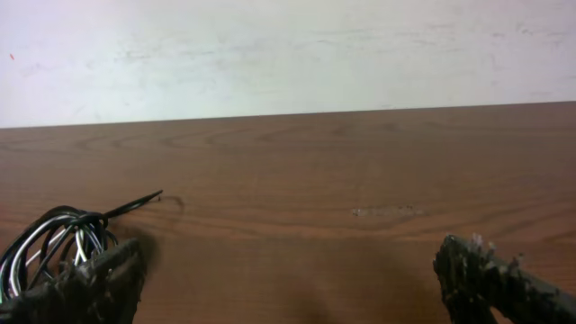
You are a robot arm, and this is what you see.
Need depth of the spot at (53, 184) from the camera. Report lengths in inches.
It's 19.0 inches away.
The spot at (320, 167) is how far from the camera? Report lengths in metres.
Roughly 0.438 metres.
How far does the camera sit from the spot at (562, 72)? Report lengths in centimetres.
It's 50.6 centimetres away.
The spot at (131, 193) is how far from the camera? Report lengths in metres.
Roughly 0.436 metres from the viewpoint.
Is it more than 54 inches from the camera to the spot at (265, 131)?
No
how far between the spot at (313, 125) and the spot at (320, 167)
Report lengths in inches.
Close to 5.7 inches.
